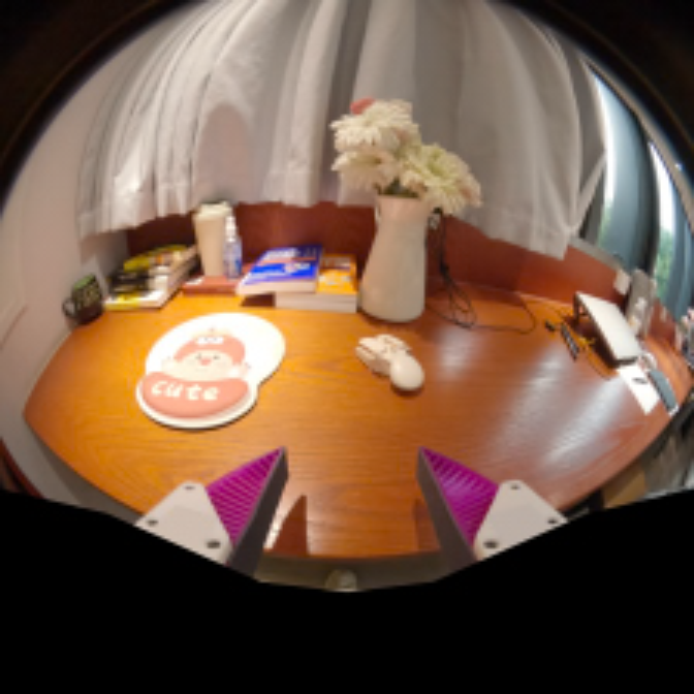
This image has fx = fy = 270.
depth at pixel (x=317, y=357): 0.43 meters.
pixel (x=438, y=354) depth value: 0.46 meters.
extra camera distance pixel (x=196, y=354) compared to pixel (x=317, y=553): 0.20 meters.
